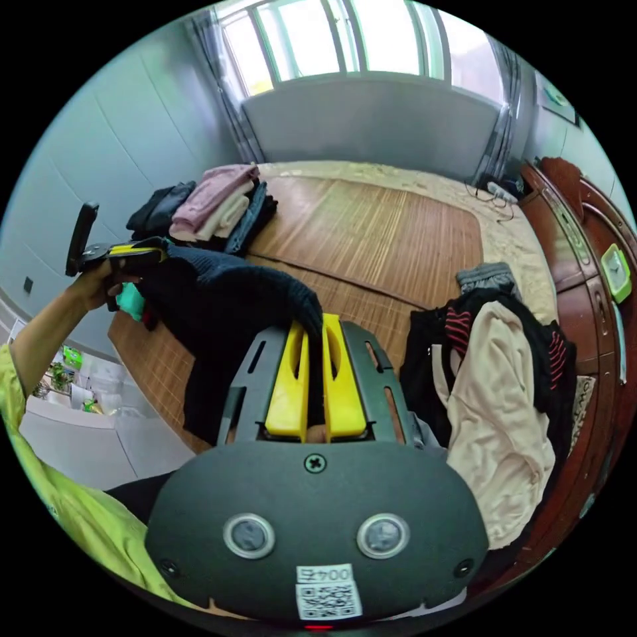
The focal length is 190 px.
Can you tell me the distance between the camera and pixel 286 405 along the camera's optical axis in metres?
0.066

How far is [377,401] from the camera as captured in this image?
67 millimetres

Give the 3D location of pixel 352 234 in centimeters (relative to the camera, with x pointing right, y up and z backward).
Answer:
(11.2, 30.5, -58.9)

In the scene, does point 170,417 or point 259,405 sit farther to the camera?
point 170,417

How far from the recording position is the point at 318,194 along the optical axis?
724 mm

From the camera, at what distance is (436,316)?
16.49 inches

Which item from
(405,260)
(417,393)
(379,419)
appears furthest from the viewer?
(405,260)

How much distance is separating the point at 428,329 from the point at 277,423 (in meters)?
0.442

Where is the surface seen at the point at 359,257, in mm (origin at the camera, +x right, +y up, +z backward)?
(123, 204, -546)

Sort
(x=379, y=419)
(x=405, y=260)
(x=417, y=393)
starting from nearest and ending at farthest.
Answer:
(x=379, y=419), (x=417, y=393), (x=405, y=260)

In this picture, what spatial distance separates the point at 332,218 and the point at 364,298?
0.368 m

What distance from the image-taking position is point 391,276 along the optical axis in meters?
0.505

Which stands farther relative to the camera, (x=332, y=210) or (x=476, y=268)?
(x=332, y=210)

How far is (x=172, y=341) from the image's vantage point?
548mm

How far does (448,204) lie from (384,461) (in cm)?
94.8

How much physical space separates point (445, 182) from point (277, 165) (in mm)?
1031

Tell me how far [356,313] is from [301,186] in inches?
29.48

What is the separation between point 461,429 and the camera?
0.902ft

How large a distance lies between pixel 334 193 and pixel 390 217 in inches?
11.44

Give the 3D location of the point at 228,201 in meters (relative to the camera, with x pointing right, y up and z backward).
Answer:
(-0.291, 0.388, -0.474)

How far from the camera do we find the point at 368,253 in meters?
0.548

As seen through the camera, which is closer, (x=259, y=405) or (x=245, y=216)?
(x=259, y=405)

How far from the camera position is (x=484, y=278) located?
0.406 m
